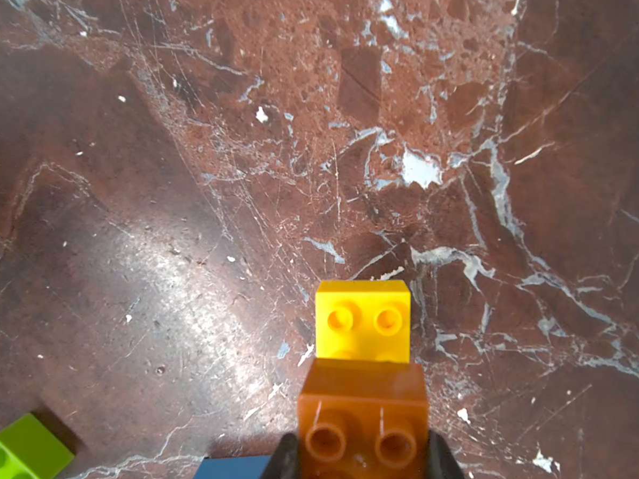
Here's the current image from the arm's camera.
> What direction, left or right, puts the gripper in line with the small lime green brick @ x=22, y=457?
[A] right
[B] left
[B] left
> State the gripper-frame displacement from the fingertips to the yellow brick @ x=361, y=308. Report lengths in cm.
0.0 centimeters left, 1.6 centimeters up and 3.6 centimeters forward.
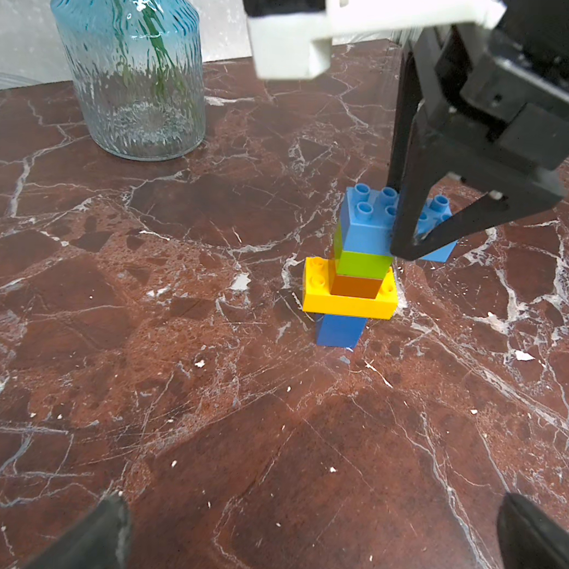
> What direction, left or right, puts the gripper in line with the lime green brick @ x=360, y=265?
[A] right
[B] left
[A] right
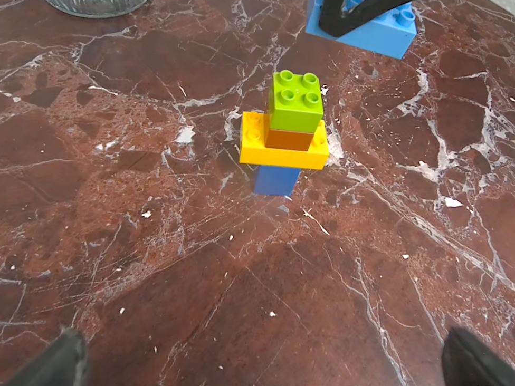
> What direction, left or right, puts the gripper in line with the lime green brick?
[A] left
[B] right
[B] right
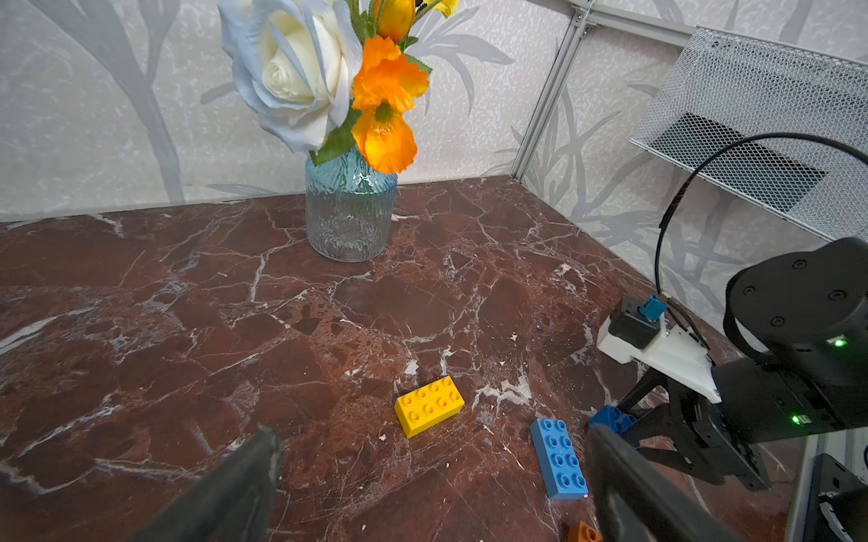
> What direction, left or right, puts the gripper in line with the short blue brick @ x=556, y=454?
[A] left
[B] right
[B] right
